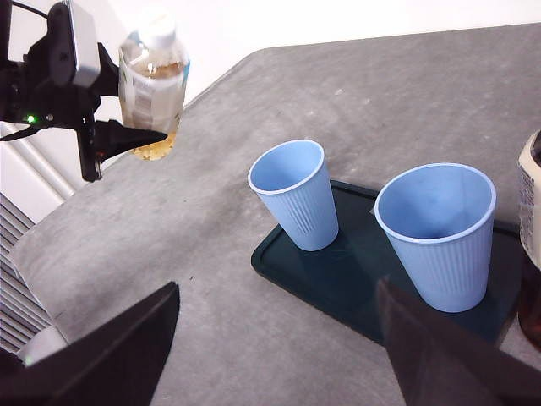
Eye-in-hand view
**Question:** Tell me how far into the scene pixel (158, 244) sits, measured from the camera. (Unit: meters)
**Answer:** Roughly 0.545 m

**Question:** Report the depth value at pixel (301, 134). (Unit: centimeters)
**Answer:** Roughly 60.2 cm

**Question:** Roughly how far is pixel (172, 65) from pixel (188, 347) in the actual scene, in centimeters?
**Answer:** Roughly 27.8 cm

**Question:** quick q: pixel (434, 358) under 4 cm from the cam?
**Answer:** No

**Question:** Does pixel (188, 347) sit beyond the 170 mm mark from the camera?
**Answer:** Yes

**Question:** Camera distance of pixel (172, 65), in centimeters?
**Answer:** Roughly 34.7 cm

